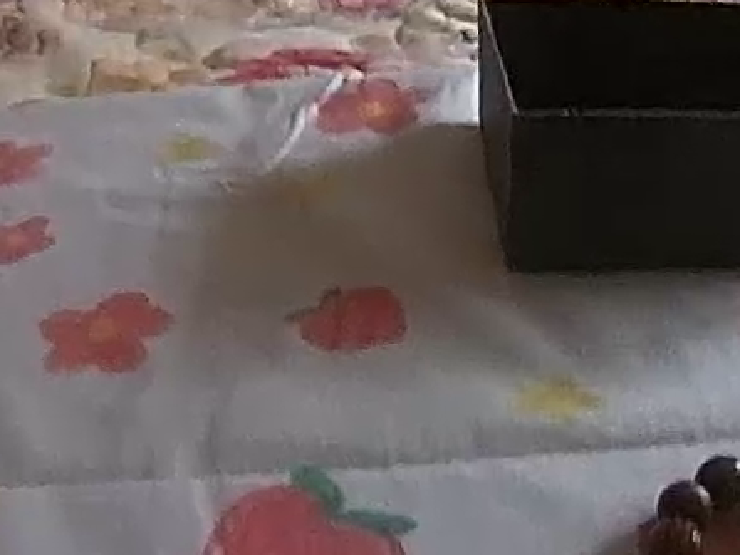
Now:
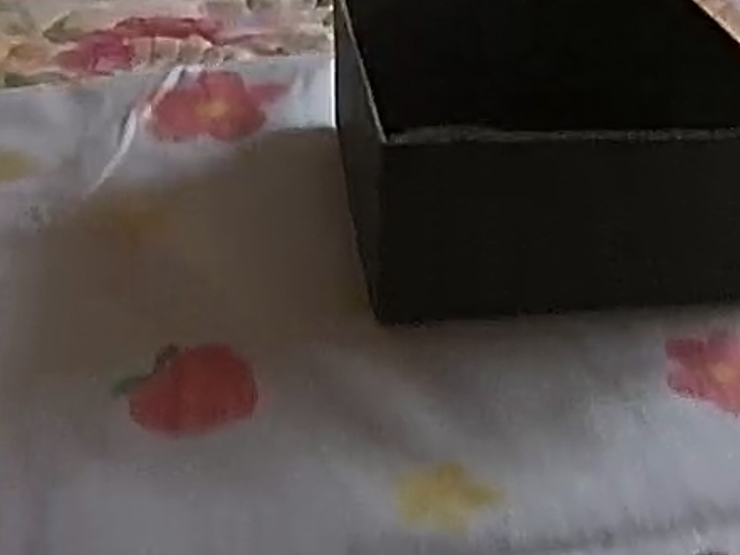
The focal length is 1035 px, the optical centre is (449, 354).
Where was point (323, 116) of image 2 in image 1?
[466, 114]
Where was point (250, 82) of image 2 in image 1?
[405, 87]
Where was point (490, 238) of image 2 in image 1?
[603, 203]
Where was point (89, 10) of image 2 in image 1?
[246, 40]
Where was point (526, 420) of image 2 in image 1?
[628, 349]
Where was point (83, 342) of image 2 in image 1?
[260, 281]
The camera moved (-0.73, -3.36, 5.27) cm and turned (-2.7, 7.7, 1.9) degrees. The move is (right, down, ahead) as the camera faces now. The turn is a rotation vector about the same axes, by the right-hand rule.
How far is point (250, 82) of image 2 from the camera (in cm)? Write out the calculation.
Same point in image 1: (405, 87)
Lens distortion: too large to triangulate
Depth by eye: about 40.3 cm
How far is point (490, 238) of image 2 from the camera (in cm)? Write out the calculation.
Same point in image 1: (603, 203)
Lens distortion: small
Without the rotation = (603, 203) rotated by (2.7, -7.7, -1.9) degrees = (458, 152)
Parallax in y = 152 - 238 = -86 px
Pixels from centre = 152 - 354 = -202 px
Depth = (focal length * move down - pixels from centre * move ahead) / parallax = (1035 * (-3.36) - (-202) * 5.27) / (-86) = (-3477.6 - (-1064.54)) / (-86) = -2413.06 / (-86) = 28.1 cm
